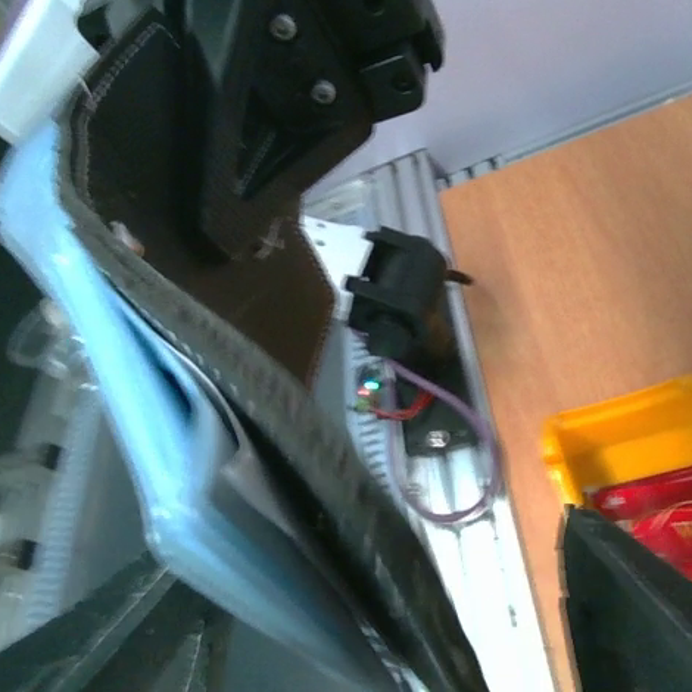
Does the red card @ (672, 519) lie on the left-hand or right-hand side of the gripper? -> right
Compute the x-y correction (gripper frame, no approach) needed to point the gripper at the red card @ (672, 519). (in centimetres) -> right: 18.9 cm; down: 21.5 cm
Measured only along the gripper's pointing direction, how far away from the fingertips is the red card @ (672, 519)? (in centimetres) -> 23.2 cm
